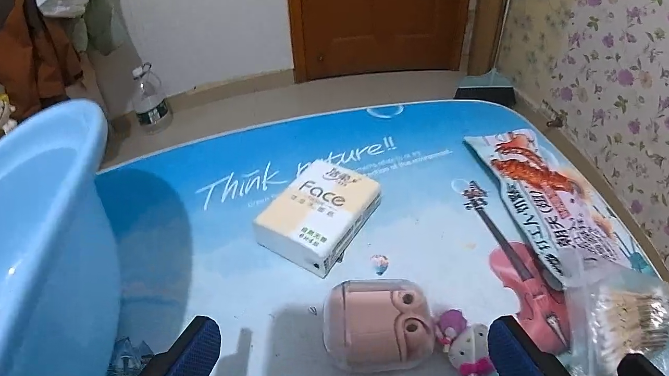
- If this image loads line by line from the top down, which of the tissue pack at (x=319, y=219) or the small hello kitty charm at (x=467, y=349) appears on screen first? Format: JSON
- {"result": "the tissue pack"}
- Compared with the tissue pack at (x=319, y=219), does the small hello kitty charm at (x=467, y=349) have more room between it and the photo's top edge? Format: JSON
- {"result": "yes"}
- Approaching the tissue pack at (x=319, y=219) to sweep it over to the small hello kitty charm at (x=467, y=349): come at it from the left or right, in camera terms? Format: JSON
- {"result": "left"}
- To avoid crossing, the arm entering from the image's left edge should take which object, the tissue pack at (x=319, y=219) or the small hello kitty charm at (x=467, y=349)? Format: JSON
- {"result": "the tissue pack"}
